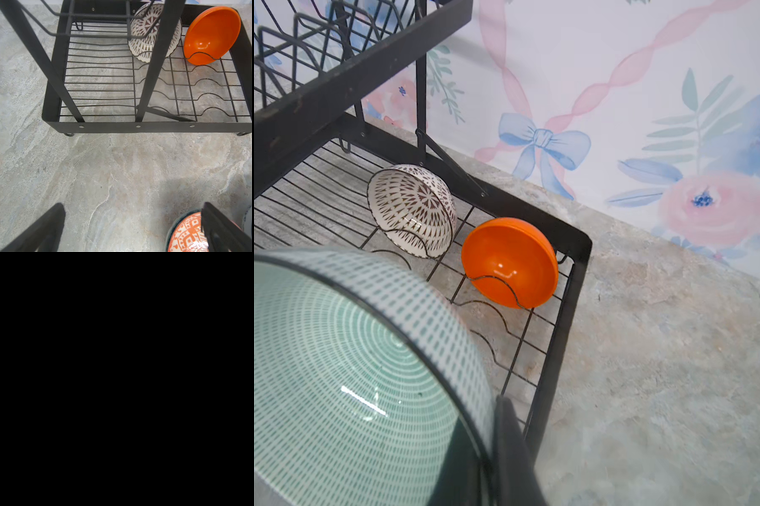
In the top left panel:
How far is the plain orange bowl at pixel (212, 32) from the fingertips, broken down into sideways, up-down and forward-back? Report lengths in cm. 18.1 cm right, 12.6 cm up and 30.7 cm forward
